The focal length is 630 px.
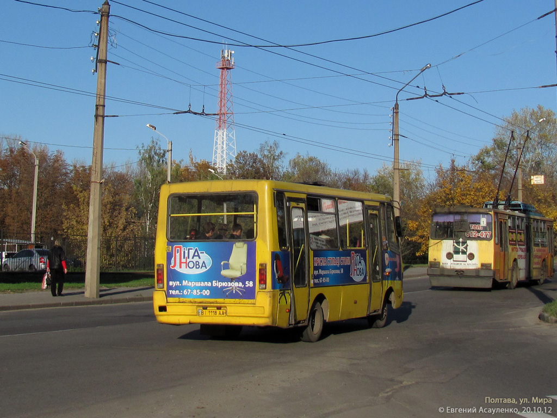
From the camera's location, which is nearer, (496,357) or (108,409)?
(108,409)

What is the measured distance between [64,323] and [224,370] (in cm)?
672

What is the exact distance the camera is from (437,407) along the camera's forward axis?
663 centimetres

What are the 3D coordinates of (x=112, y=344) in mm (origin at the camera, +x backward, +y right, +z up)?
(-10469, -2753, -2256)

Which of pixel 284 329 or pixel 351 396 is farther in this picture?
pixel 284 329

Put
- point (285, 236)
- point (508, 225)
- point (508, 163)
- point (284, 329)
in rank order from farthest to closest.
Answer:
point (508, 163) → point (508, 225) → point (284, 329) → point (285, 236)

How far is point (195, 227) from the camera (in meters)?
10.3

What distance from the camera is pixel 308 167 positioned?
241 ft

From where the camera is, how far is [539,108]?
67125 mm

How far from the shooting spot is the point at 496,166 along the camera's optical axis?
228 ft

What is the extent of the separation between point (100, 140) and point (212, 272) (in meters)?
11.4

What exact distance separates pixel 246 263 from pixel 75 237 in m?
28.2

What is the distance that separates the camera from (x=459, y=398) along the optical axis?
23.3ft

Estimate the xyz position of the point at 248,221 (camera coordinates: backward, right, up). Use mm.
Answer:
(-9875, -473, -200)

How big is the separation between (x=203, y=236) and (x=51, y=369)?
10.3 ft

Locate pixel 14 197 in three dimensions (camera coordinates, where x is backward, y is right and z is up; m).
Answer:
(-53.84, -22.53, 0.95)

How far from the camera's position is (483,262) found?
2325cm

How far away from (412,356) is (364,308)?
2732 millimetres

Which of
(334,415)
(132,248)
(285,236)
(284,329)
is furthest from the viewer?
(132,248)

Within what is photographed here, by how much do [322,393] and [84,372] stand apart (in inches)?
124

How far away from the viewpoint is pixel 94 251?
769 inches

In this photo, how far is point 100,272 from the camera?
2952 cm
